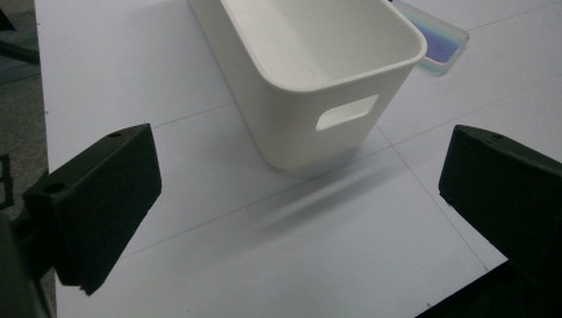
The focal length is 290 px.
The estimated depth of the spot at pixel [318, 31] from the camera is 10 in.
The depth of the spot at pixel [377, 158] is 9 in.
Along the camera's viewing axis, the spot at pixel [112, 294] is 7 in out.
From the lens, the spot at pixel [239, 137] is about 9 in away.
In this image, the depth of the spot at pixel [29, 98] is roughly 41 in.
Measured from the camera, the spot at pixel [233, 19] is 6 in away.
